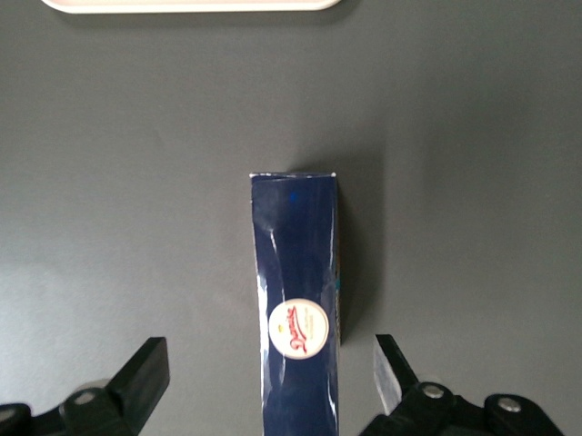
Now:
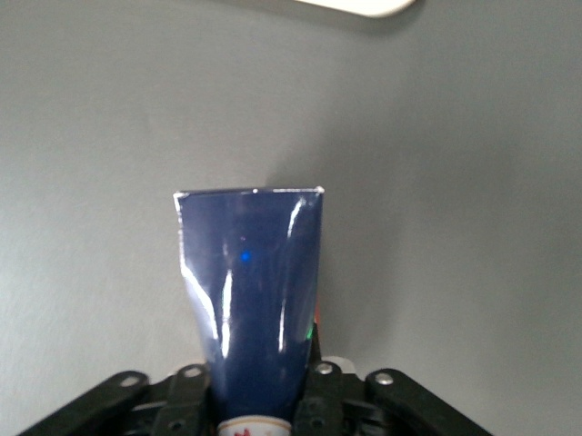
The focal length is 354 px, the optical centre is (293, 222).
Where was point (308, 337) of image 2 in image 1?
on the gripper
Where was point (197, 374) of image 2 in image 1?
on the gripper
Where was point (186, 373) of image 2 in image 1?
on the gripper
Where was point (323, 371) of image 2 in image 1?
on the gripper
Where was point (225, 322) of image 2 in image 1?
moved
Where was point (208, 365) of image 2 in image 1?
on the gripper
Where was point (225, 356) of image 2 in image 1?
moved
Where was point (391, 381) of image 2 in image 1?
on the gripper
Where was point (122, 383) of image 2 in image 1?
on the gripper
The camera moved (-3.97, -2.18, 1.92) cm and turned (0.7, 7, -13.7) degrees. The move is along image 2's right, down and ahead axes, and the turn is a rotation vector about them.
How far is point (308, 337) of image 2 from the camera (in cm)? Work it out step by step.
In image 1: it moves with the camera, so can't triangulate
Estimated depth: about 10.9 cm
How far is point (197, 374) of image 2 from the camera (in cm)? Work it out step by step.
In image 1: it moves with the camera, so can't triangulate
Estimated depth: about 11.4 cm
